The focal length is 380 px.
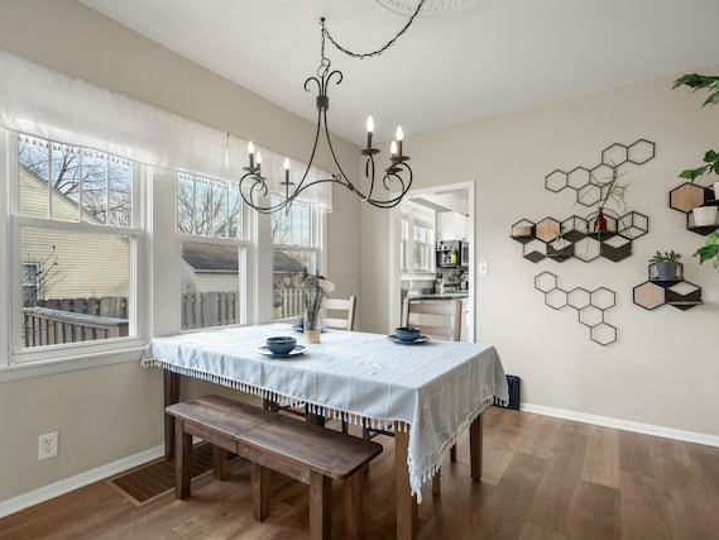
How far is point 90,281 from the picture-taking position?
2160mm

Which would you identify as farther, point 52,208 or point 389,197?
point 389,197

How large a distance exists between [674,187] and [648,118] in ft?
1.86

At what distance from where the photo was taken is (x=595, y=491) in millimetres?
2110

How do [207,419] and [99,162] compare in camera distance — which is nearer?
[207,419]

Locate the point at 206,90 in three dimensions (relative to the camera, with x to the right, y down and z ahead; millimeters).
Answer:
(-1105, -1294, 2704)

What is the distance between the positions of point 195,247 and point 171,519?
1647 millimetres

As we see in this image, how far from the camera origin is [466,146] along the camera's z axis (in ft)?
12.1

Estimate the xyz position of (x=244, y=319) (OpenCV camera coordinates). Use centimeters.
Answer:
(-93, 40, 304)

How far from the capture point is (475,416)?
6.33 ft

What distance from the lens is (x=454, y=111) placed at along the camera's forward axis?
11.4 ft

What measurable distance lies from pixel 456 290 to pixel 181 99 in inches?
217

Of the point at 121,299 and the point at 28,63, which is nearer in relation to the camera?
the point at 28,63

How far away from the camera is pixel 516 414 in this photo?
10.9 feet

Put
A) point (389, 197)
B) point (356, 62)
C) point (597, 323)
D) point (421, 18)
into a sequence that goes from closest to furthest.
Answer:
point (421, 18)
point (356, 62)
point (597, 323)
point (389, 197)

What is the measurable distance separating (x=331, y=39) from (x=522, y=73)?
4.78ft

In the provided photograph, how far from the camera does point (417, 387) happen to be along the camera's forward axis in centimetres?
140

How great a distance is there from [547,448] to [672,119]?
2.56 metres

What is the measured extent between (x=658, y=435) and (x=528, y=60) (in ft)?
9.50

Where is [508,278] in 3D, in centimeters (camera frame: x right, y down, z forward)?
(136, 8, 349)

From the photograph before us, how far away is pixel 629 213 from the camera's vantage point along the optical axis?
299 centimetres

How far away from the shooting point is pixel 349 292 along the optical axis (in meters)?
4.18

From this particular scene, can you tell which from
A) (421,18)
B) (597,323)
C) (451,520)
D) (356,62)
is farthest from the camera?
(597,323)
